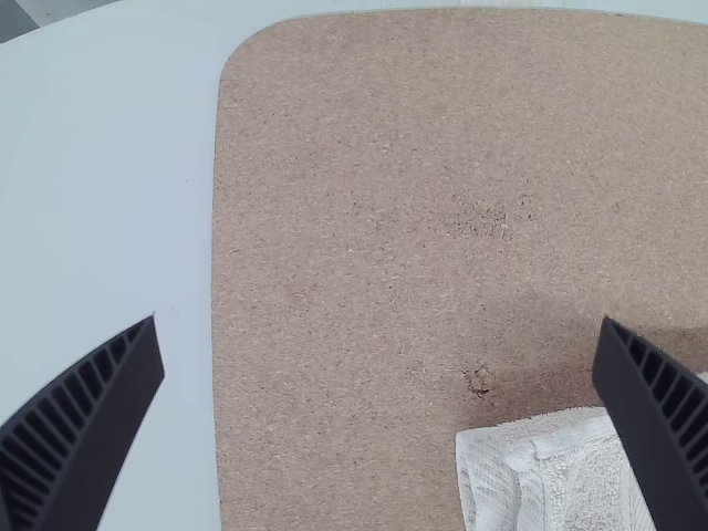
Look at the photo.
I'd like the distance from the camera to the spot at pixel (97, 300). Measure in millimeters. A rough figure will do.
279 mm
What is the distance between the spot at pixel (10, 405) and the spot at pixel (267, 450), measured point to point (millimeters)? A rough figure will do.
156 mm
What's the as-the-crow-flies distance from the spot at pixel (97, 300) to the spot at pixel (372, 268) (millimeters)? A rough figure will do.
140 mm
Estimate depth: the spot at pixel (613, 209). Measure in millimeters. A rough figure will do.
268 mm
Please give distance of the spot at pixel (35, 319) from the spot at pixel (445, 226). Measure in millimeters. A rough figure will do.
220 mm
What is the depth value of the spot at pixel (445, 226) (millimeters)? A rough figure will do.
271 mm
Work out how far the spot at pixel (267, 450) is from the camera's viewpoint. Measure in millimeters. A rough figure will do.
259 mm
